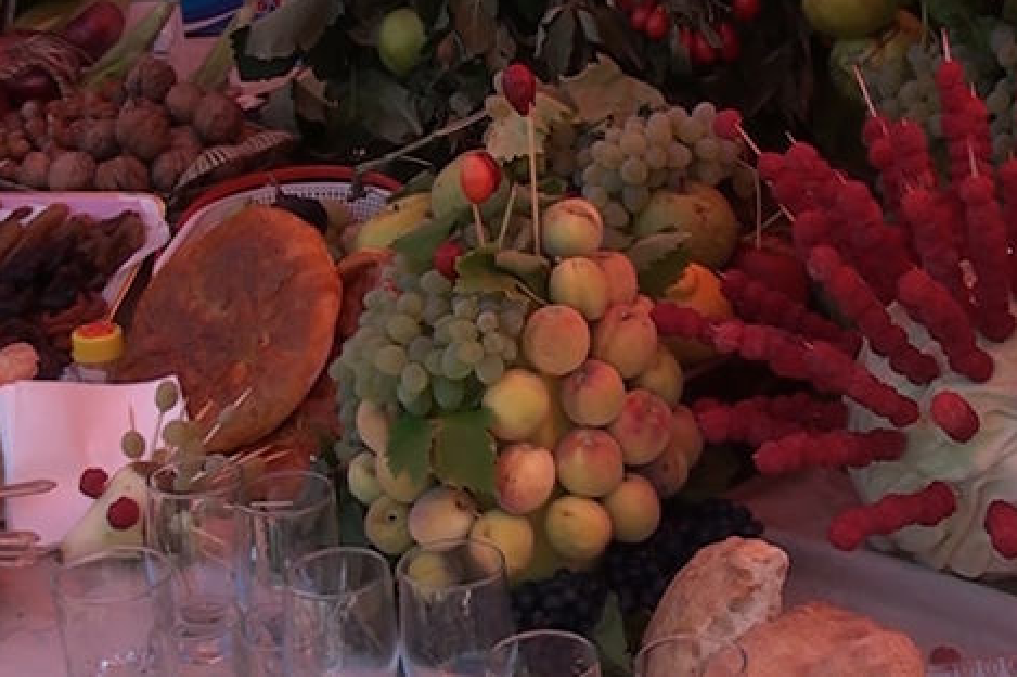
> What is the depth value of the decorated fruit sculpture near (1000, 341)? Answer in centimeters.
I'd estimate 139.5 cm.
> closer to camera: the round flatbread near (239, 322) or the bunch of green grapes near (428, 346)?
Looks like the bunch of green grapes.
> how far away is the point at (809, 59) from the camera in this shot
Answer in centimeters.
Close to 179.3 cm.
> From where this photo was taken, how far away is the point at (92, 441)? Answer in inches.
The depth is 64.1 in.
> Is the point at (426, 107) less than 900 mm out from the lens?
No.
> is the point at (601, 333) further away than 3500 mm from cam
No.
